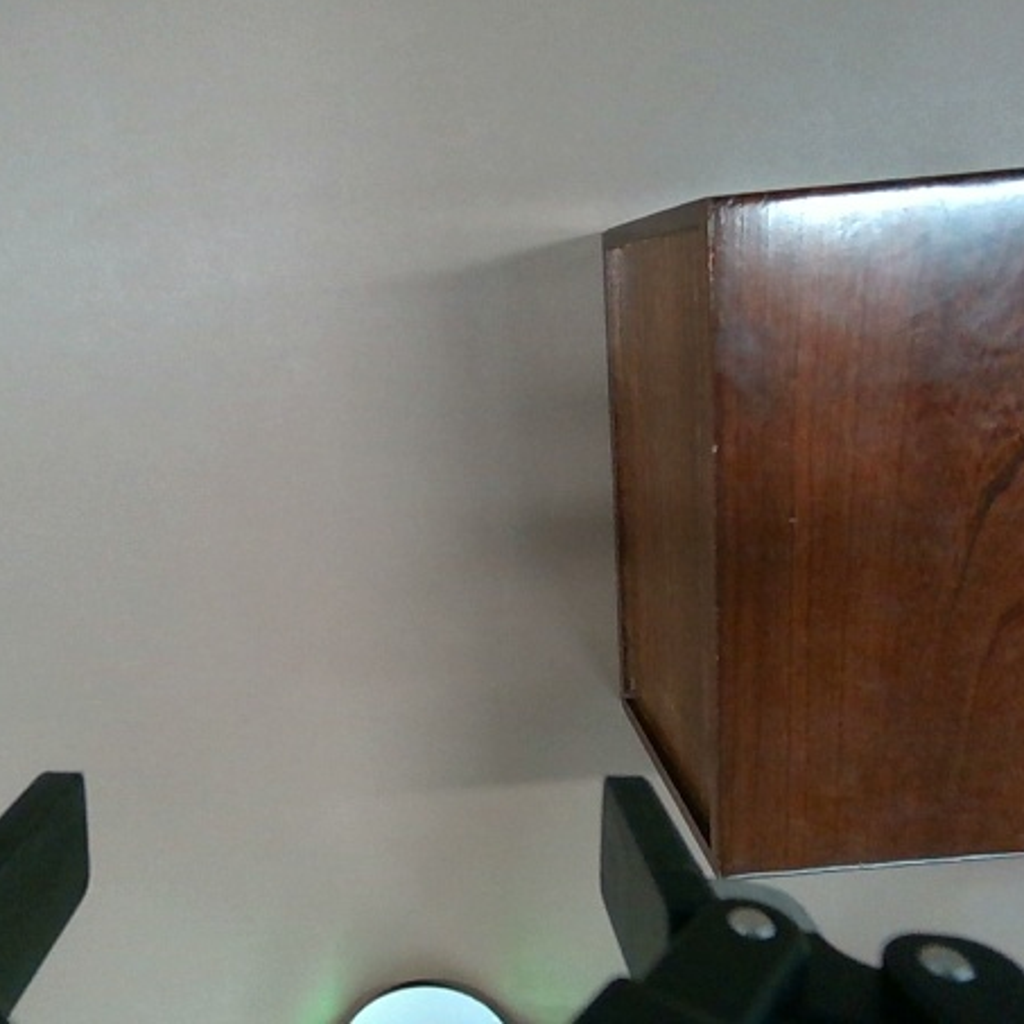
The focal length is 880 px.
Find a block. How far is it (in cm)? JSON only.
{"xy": [866, 374], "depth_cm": 40.2}
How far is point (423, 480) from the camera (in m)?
0.631
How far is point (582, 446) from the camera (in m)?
0.625
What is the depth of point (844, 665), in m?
0.432
